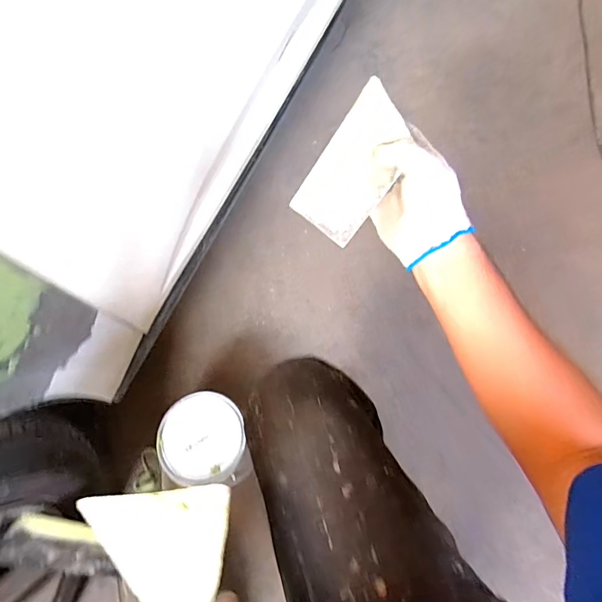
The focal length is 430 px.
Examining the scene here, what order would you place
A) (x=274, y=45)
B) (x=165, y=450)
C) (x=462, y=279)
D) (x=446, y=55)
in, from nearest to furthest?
(x=462, y=279)
(x=165, y=450)
(x=274, y=45)
(x=446, y=55)

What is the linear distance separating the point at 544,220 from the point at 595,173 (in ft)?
0.742

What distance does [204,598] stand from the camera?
12.45 inches

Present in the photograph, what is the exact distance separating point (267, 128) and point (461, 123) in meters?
0.634

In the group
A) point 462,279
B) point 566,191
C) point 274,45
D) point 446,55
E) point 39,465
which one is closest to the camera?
point 462,279

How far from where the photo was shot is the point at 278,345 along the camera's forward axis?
0.965 m

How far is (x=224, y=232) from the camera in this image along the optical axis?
105.7 centimetres

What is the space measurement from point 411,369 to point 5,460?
69.9cm

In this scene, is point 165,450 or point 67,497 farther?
point 165,450

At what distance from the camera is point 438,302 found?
382 mm

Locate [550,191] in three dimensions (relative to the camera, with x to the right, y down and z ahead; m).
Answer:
(0.630, -0.276, 1.074)

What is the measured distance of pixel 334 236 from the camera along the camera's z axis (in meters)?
0.459

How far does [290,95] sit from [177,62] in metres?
0.285

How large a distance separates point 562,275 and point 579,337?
0.151 metres

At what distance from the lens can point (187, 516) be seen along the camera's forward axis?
1.003 feet

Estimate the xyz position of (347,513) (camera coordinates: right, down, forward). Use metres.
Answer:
(0.042, 0.192, 0.383)

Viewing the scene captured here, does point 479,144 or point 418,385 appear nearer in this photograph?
point 418,385

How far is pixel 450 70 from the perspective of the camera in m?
1.357

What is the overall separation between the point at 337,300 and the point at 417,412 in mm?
302

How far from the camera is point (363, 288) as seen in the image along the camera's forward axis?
983 millimetres

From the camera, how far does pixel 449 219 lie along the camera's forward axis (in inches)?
14.72

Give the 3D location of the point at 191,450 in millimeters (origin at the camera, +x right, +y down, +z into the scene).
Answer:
(-189, 258, 731)

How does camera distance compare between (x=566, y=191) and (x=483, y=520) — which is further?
(x=566, y=191)
